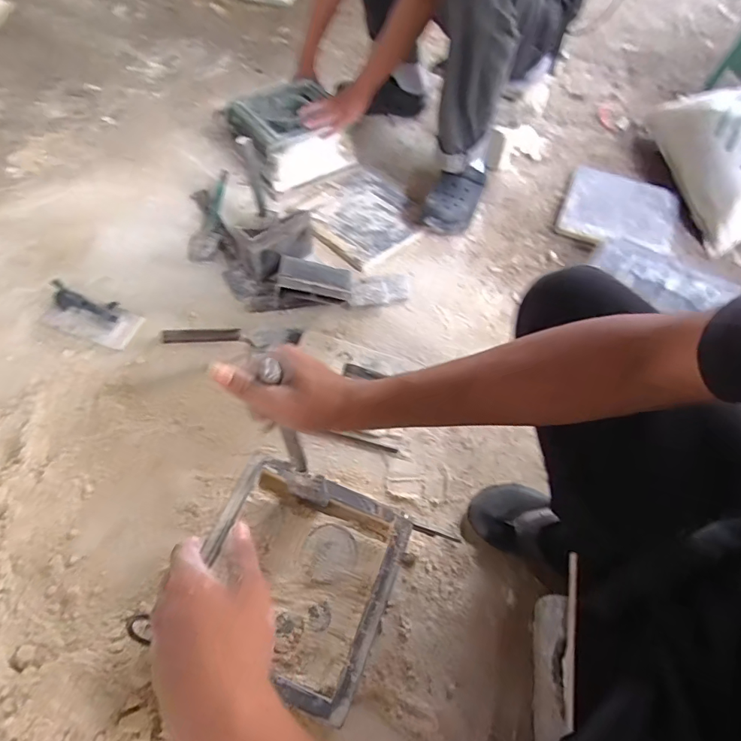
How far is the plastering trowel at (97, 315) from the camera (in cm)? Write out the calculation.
Opposite edges: (50, 283), (144, 319)
Actual size ≈ 19.4 cm
Apparent size = sqrt((144 - 50)^2 + (319 - 283)^2) = 101 px
Focal length ≈ 470 px
Distance = focal length * actual size / apparent size = 470 * 19.4 / 101 = 90.3 cm
